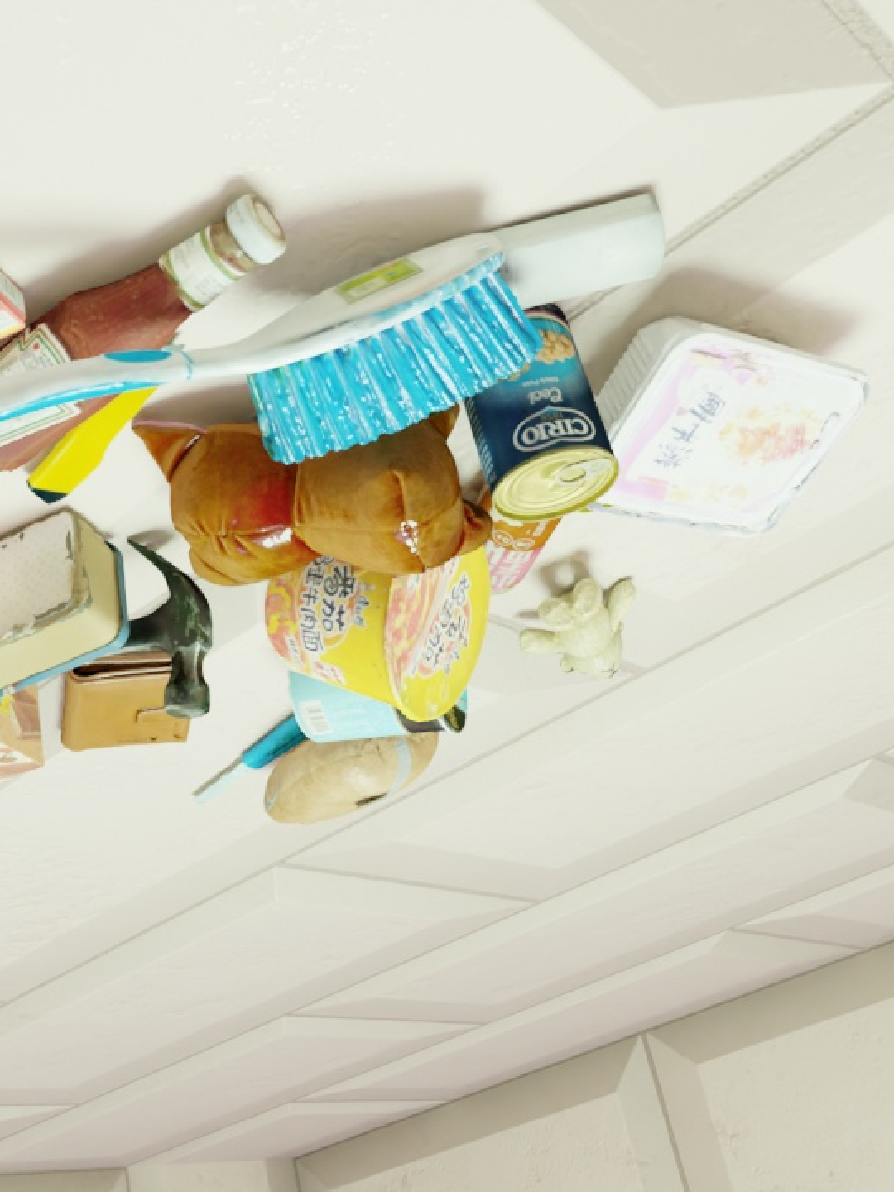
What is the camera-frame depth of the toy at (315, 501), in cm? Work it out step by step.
Opposite edges: (173, 526), (486, 515)
Physical span parallel to the image plane ≈ 18.7 cm
Span in the image = √((486 − 173)² + (526 − 515)²) = 313 px
Focal length ≈ 1520 px
Depth = focal length × physical span / span in the image = 1520 × 18.7 / 313 = 90.8 cm
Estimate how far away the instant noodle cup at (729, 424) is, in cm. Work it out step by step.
Opposite edges: (596, 399), (865, 399)
Physical span parallel to the image plane ≈ 17.0 cm
Span in the image = 865 − 596 = 269 px
Depth = focal length × physical span / span in the image = 1520 × 17.0 / 269 = 96.1 cm
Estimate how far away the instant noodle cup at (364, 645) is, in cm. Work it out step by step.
Opposite edges: (265, 630), (486, 630)
Physical span parallel to the image plane ≈ 14.9 cm
Span in the image = 486 − 265 = 221 px
Depth = focal length × physical span / span in the image = 1520 × 14.9 / 221 = 102.5 cm
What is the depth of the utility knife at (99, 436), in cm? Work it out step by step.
Opposite edges: (38, 497), (150, 386)
Physical span parallel to the image plane ≈ 9.3 cm
Span in the image = √((150 − 38)² + (497 − 386)²) = 158 px
Depth = focal length × physical span / span in the image = 1520 × 9.3 / 158 = 89.5 cm
